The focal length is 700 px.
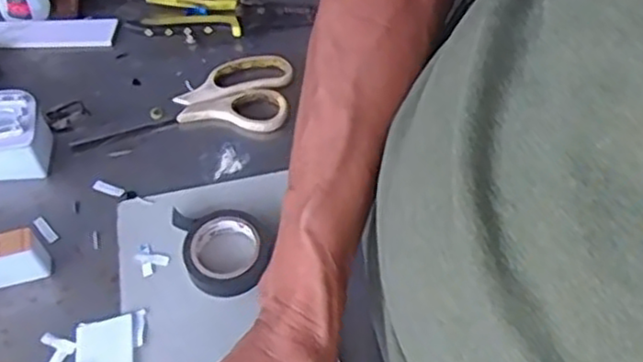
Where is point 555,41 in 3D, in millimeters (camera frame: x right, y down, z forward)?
(90, -54, 266)

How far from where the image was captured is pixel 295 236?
0.387 metres

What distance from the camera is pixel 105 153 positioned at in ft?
1.890

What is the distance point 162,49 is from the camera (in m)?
0.638

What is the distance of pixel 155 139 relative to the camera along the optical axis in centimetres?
58.5

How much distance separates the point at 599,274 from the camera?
246mm

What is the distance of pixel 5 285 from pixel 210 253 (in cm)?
14.6

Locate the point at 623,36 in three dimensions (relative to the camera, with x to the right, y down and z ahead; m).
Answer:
(0.105, -0.050, 0.239)

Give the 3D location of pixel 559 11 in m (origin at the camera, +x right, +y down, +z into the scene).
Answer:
(0.088, -0.063, 0.255)

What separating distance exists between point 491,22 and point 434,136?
0.195 feet

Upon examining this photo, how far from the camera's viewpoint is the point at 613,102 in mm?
247

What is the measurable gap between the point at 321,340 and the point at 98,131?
302mm

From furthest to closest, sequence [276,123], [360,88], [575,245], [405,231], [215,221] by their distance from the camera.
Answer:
[276,123], [215,221], [360,88], [405,231], [575,245]

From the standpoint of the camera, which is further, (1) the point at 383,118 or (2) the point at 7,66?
(2) the point at 7,66

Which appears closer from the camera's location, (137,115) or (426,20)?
(426,20)

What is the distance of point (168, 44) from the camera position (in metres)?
0.637

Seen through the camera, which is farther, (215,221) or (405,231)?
(215,221)

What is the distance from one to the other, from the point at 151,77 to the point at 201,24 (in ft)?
0.222

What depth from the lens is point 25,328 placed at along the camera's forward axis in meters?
0.498

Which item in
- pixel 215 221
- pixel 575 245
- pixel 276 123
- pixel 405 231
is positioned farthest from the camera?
pixel 276 123

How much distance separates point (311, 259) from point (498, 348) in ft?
0.434

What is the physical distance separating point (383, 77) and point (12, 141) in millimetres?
304

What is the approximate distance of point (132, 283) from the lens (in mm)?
510
